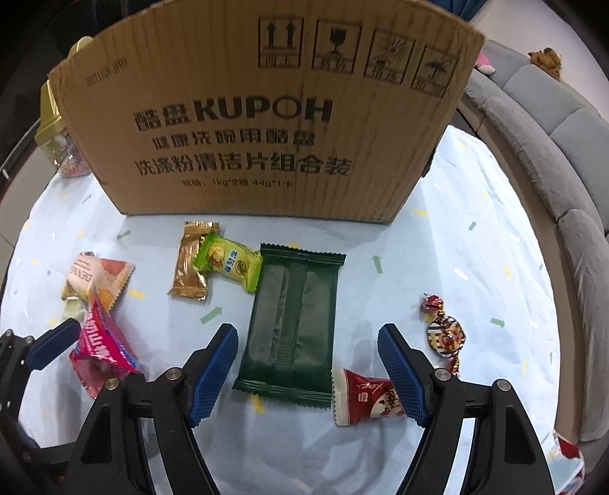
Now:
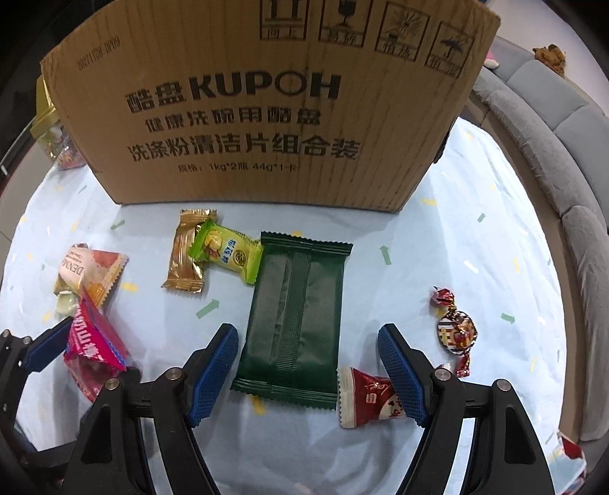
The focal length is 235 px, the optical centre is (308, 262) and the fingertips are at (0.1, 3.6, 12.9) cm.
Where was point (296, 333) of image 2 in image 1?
[293, 337]
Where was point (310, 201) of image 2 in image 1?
[306, 214]
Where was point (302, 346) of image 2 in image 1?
[299, 349]
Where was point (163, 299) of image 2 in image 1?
[168, 305]
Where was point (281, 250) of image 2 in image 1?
[279, 260]
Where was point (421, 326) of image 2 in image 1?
[412, 330]
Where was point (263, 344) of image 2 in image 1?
[263, 347]
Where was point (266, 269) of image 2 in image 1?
[265, 278]
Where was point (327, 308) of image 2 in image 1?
[322, 313]
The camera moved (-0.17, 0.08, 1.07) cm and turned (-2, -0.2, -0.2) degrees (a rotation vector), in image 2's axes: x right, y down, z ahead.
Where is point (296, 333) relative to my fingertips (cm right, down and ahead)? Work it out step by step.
Same point in image 1: (293, 337)
Lens distortion: small
With the camera's turn undone = (293, 337) rotated by (2, 0.2, 0.2) degrees = (294, 328)
Disparity in y = 328 - 333 = -5 px, too small to triangulate
Estimated depth ≈ 11.4 cm
Right of the camera ≈ -0.6 cm
Down from the camera ≈ 3.6 cm
Offset = (right, down, depth) - fingertips = (-0.6, 3.6, 11.4) - (0.1, 3.6, 12.9) = (-0.7, 0.0, -1.5) cm
Between the fingers? yes
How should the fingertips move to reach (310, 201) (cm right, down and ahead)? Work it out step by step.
Same point in image 1: (306, 214)
Lens distortion: small
With the camera's turn undone = (306, 214) rotated by (2, 0.2, 0.2) degrees = (307, 205)
Disparity in y = 205 - 201 = 4 px, too small to triangulate
Estimated depth ≈ 15.0 cm
Right of the camera = (x - centre x) × depth / focal length = (310 - 308) × 15.0 / 235 = 0.1 cm
Down from the camera = (y - centre y) × depth / focal length = (201 - 262) × 15.0 / 235 = -3.9 cm
Offset = (right, down, depth) - fingertips = (0.1, -3.9, 15.0) - (0.1, 3.6, 12.9) = (0.0, -7.5, 2.1) cm
Between the fingers? no
